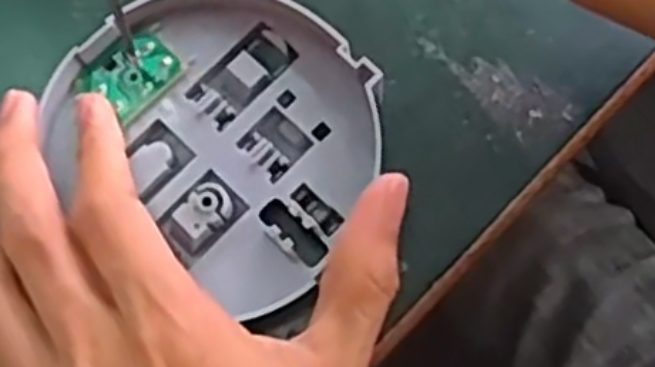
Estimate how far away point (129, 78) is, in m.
0.30
